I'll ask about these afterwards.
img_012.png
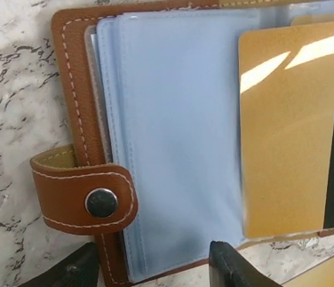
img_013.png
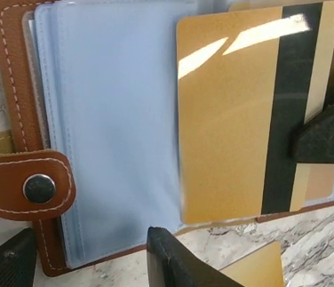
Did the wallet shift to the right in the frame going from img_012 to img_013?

no

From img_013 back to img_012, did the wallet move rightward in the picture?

yes

